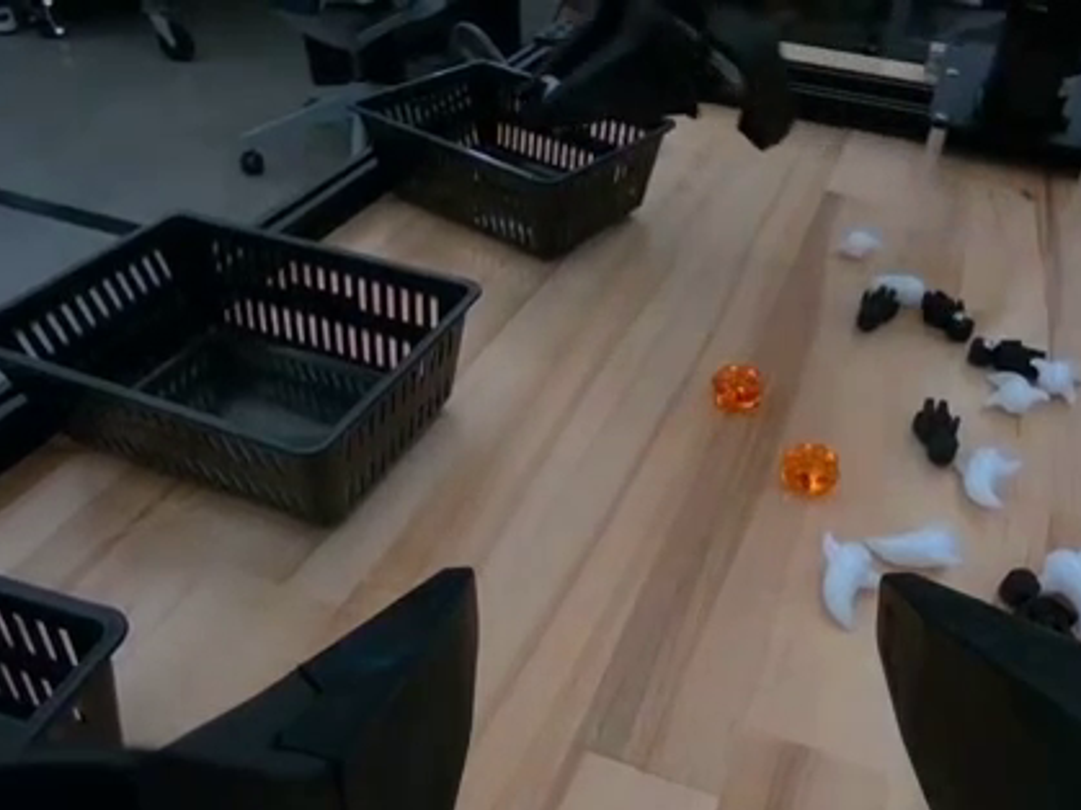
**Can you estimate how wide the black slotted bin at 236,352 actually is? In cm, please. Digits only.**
15.9

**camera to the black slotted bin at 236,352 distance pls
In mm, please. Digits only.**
380

